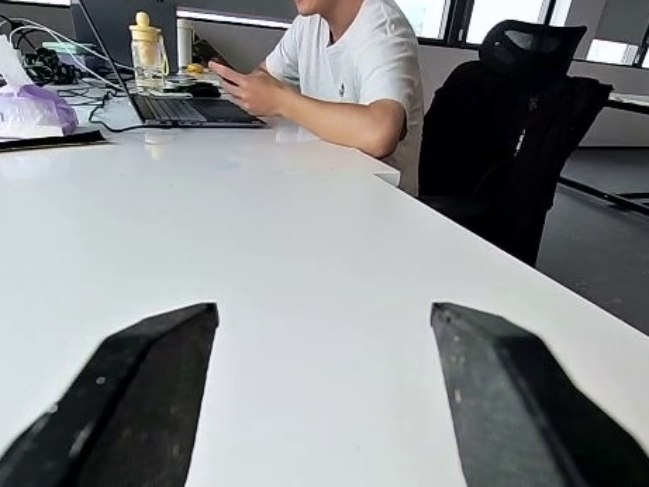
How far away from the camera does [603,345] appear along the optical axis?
0.879 ft

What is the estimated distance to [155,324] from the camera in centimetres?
7.9

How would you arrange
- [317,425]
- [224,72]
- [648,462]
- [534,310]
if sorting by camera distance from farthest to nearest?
[224,72]
[534,310]
[317,425]
[648,462]

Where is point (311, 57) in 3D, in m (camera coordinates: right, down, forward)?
(-0.024, -0.375, 0.913)

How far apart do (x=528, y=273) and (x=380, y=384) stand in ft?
0.67

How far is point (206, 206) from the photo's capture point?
0.42 metres

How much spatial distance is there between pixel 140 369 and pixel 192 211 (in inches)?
13.90

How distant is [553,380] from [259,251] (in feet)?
0.98

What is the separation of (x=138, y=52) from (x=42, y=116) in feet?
1.28

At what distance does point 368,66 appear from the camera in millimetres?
813

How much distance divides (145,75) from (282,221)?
0.69 meters

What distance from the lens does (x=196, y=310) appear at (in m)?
0.09

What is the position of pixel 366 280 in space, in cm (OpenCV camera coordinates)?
(3.2, 2.9, 32.1)

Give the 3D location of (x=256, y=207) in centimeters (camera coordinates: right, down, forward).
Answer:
(-6.6, -3.4, 42.5)

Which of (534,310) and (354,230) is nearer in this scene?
(534,310)

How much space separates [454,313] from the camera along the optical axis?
0.09 metres

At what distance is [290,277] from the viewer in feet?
1.03

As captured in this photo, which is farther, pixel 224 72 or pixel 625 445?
pixel 224 72

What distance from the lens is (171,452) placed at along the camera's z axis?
72 millimetres

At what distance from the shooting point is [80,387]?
6.2cm

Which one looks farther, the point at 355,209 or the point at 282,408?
the point at 355,209

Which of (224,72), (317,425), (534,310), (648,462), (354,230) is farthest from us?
(224,72)

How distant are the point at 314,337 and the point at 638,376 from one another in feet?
0.64
